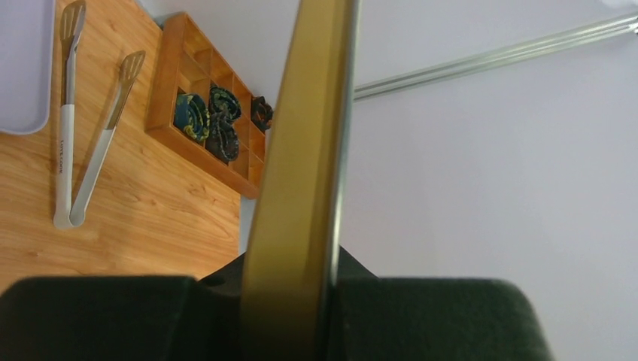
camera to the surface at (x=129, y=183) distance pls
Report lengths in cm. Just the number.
46.9
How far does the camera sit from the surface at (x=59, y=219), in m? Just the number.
0.356
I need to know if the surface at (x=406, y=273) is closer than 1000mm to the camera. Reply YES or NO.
YES.
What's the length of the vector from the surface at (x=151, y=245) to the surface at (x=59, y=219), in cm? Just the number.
14.6
